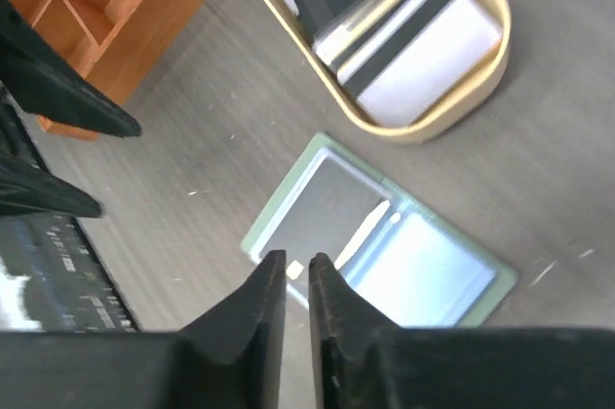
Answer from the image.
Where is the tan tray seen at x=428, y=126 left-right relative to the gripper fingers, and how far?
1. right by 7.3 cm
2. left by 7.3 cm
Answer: 1.
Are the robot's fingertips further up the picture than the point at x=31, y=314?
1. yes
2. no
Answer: 1.
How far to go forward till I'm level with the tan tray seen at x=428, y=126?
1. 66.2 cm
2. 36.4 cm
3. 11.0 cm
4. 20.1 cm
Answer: 3.
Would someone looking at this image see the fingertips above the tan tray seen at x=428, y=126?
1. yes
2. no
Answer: 2.
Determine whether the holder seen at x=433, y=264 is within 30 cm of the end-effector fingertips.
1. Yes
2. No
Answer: 1.
